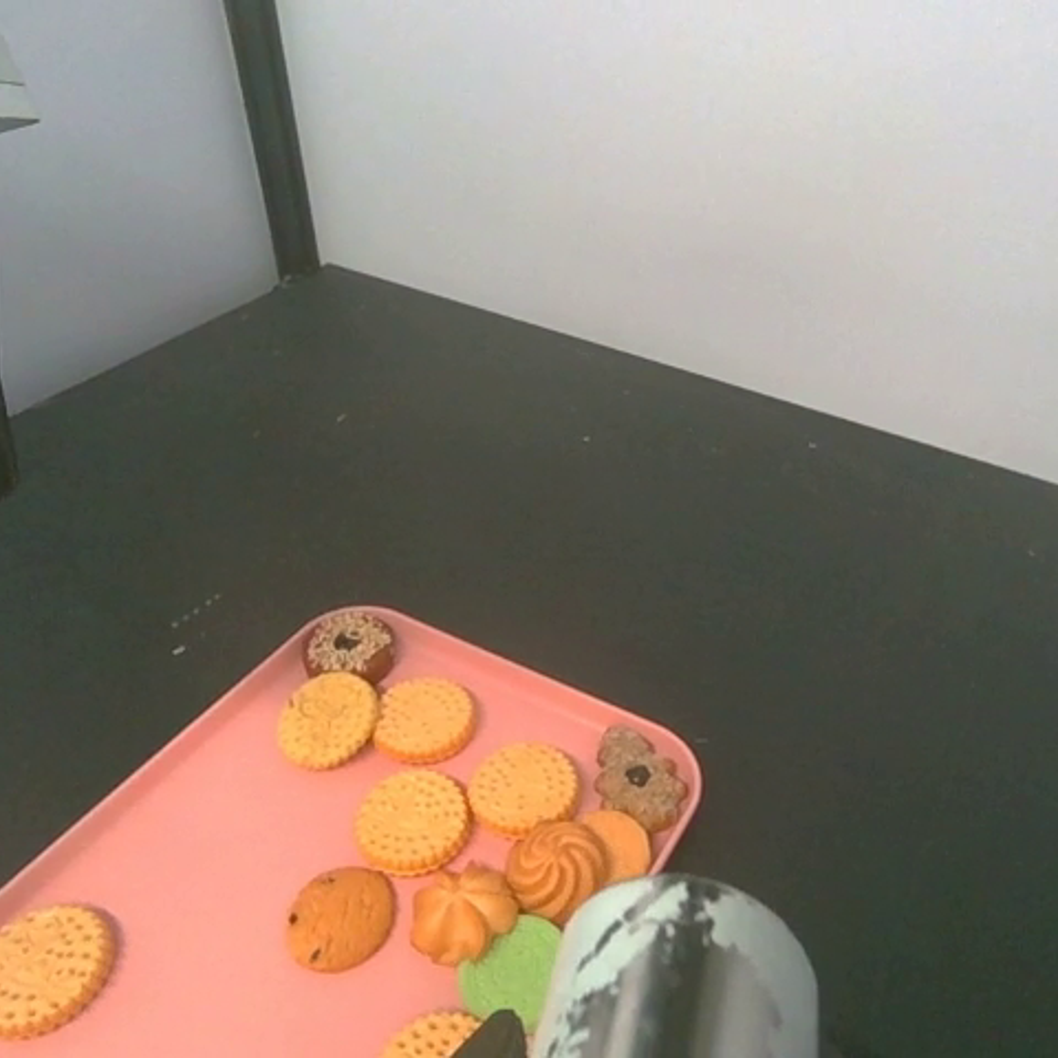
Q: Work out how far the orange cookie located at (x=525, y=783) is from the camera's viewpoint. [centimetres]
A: Roughly 41.6 cm from the viewpoint.
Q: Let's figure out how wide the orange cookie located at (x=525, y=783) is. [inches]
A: 1.8 in or so.
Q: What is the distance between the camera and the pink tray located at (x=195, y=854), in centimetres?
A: Looks like 39.4 cm.
